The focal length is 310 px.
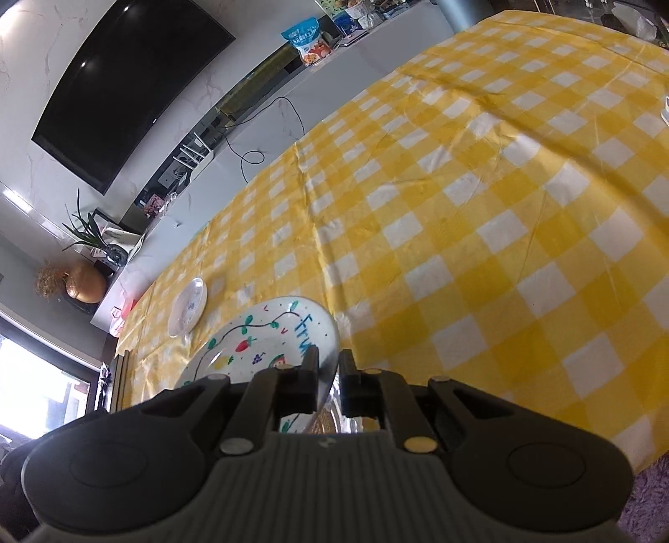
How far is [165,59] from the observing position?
41.58 inches

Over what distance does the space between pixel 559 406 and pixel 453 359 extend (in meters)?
0.07

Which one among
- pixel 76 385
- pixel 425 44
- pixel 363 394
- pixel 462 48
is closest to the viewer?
pixel 363 394

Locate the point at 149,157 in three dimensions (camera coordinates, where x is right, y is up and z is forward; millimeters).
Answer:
(-1015, 705, 1465)

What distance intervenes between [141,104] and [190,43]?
399mm

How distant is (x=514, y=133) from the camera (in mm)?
210

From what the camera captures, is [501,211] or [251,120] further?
[251,120]

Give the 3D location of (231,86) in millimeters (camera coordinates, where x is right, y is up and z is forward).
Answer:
(-500, 1003, 1328)

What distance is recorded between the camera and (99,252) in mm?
1667

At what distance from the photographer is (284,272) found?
317mm

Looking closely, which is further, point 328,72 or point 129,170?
point 129,170

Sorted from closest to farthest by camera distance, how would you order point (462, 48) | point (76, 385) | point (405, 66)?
point (462, 48), point (405, 66), point (76, 385)

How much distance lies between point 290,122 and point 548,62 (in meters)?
1.27

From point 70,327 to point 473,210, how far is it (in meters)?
2.71

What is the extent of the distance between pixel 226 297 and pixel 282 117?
1.21 metres

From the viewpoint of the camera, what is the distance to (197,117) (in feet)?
4.58

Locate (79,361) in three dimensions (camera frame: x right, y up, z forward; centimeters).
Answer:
(-195.6, -62.6, 181.9)

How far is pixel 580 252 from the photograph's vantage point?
14.1 centimetres

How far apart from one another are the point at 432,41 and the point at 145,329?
1.60 m

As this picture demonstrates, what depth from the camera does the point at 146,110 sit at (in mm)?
1206

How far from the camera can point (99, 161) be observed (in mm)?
1300

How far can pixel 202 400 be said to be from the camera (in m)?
0.07

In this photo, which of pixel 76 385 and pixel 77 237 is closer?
pixel 77 237
